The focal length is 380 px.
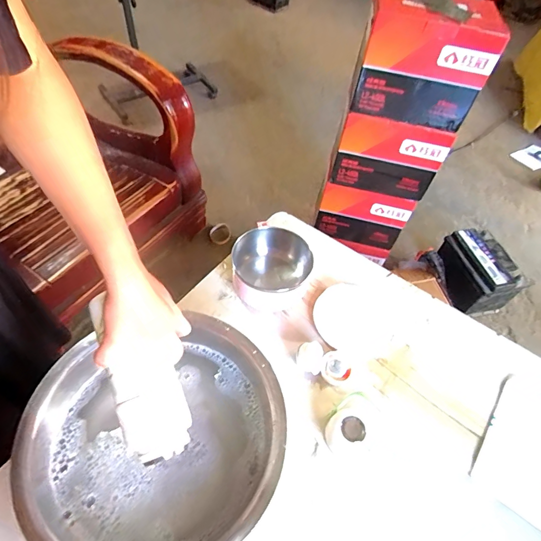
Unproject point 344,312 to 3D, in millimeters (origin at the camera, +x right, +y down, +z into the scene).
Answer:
(138, 78, 716)

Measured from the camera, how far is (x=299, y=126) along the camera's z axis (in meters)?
1.90

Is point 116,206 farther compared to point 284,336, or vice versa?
point 284,336

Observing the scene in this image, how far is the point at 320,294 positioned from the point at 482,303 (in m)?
0.72

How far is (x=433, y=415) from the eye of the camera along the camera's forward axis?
0.61 m

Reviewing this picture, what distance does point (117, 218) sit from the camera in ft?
1.30

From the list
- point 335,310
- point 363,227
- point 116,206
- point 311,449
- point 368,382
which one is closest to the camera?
point 116,206

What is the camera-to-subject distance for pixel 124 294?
1.316ft

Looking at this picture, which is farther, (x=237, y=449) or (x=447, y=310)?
(x=447, y=310)

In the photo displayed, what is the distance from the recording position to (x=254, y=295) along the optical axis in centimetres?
71.7

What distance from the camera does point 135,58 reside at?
3.214 ft

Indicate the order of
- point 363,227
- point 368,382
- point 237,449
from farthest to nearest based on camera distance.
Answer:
point 363,227 > point 368,382 > point 237,449

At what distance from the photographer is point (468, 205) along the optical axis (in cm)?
156.0

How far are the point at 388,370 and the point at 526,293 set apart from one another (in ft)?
3.36

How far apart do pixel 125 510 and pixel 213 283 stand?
0.39 m

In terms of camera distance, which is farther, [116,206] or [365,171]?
[365,171]

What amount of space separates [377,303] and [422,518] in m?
0.35

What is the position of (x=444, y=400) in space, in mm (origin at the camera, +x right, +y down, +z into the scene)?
(284, 213, 628)

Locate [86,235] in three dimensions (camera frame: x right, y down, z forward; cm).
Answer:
(-18.3, -3.4, 38.2)

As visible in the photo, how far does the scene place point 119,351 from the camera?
41.9 cm

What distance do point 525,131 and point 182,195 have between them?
6.179 feet

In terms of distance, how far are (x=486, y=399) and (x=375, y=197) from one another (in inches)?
22.15

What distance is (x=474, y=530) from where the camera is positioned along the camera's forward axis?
21.21 inches
